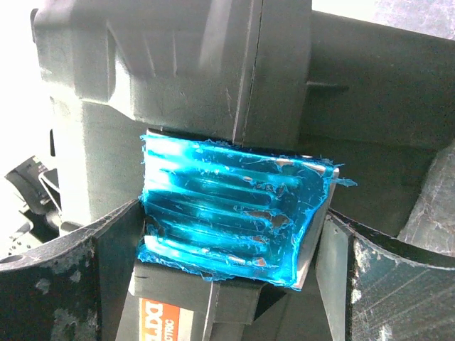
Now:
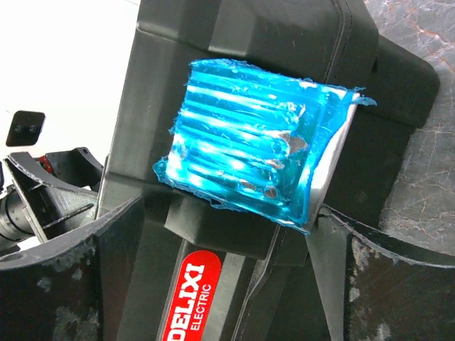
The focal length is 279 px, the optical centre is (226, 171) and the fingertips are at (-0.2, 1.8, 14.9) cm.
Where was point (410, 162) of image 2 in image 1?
[440, 190]
